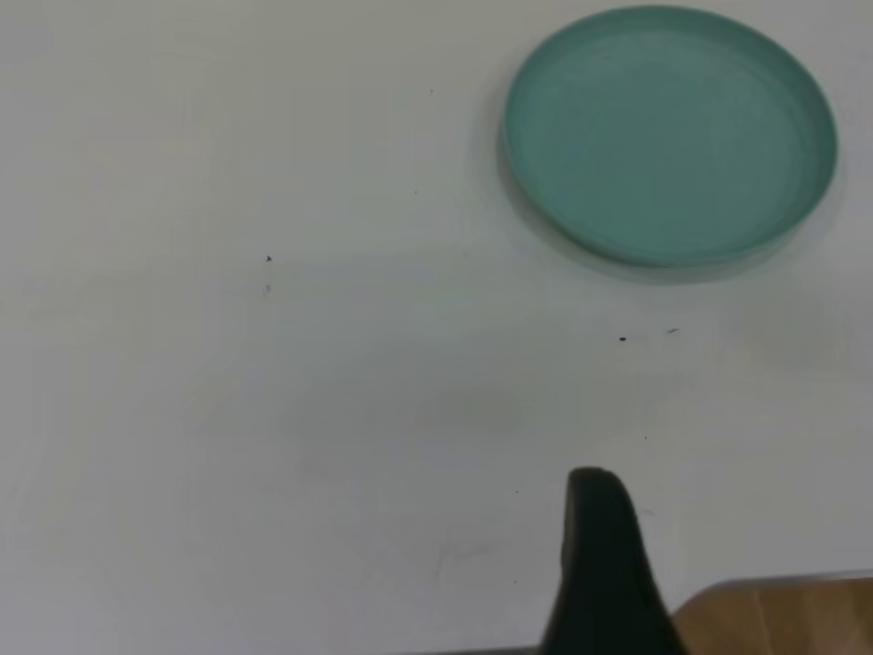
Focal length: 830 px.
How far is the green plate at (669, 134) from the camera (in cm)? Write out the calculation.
Real size ≈ 20.1 cm
Opposite edges: (501, 136), (836, 136)
Size in pixels = 836 − 501 = 335 px
Depth = focal length × real size ÷ size in pixels = 830 × 20.1 ÷ 335 = 49.8 cm
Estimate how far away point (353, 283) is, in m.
0.489
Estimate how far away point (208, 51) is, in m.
0.569
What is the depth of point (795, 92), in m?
0.525
